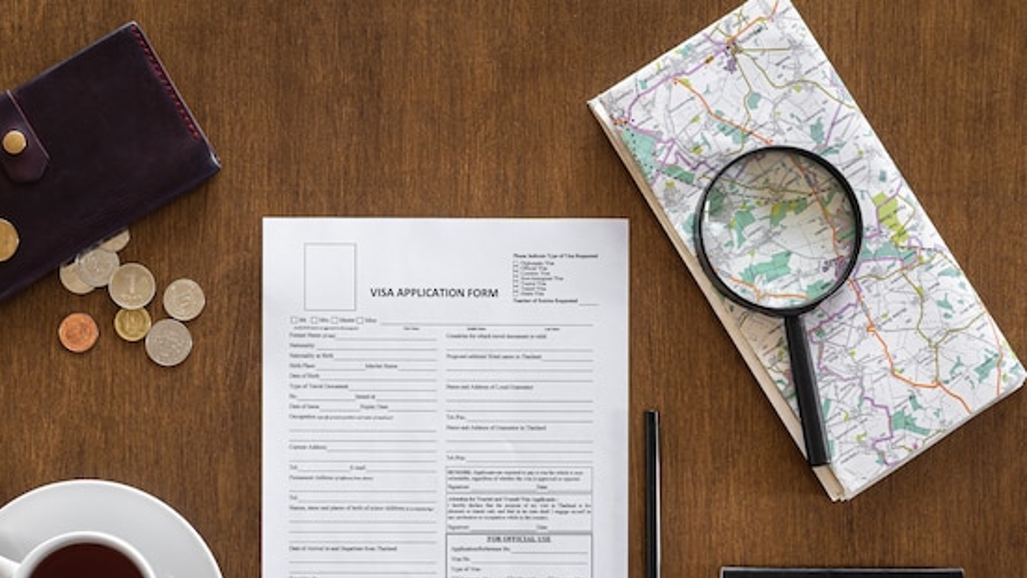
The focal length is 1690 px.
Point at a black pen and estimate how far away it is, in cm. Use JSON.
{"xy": [653, 536], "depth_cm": 97.0}
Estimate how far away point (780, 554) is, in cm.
97.7
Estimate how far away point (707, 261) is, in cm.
94.5
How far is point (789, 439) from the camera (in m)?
0.976
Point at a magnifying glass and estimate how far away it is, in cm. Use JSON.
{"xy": [781, 250], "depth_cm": 95.0}
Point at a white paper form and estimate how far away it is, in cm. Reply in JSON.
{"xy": [444, 476], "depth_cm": 97.5}
